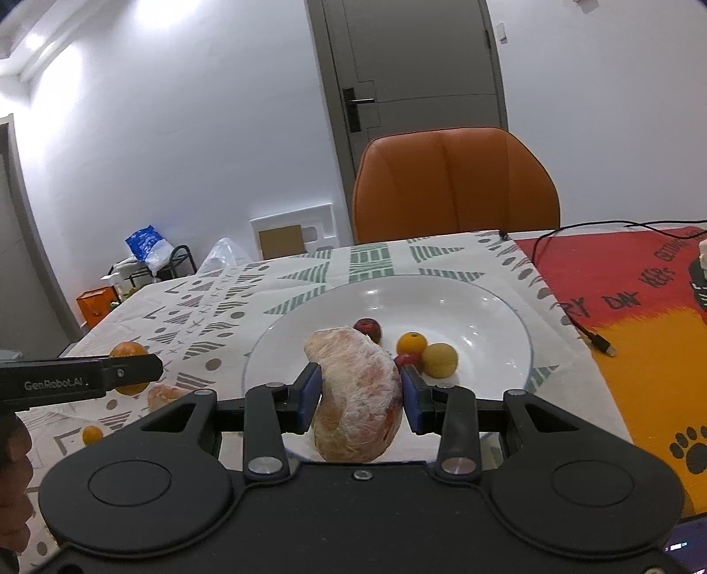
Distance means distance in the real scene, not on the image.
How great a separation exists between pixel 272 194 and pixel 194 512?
70.82 inches

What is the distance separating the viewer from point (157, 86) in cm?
136.8

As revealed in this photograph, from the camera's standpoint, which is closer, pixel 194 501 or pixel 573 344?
pixel 194 501

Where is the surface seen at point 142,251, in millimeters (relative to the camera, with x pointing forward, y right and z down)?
(1633, -1302, -242)

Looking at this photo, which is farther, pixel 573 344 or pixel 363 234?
pixel 363 234

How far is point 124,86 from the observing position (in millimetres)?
1338

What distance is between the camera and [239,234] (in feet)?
5.881

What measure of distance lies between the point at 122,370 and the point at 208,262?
65.04 inches

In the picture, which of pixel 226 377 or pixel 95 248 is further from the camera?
pixel 95 248

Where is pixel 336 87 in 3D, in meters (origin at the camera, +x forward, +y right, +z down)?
(1.406, -0.130, -1.013)

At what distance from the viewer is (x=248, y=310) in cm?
39.1

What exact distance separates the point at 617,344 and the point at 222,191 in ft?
6.161

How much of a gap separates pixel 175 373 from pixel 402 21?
1746 millimetres

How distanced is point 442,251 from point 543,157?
111.9cm

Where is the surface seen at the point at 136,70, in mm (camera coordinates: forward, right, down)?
(1299, -1376, -1344)

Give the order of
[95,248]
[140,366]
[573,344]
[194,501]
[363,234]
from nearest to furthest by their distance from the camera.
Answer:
[194,501]
[140,366]
[573,344]
[363,234]
[95,248]

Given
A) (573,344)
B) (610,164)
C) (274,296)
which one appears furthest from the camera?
(610,164)

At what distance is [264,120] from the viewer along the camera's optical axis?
149.9cm

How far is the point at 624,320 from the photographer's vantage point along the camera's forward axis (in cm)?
25.4

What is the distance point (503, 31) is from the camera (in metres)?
1.081

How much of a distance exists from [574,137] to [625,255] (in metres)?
0.828

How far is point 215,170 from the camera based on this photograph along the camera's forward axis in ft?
5.328

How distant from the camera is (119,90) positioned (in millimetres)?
1345
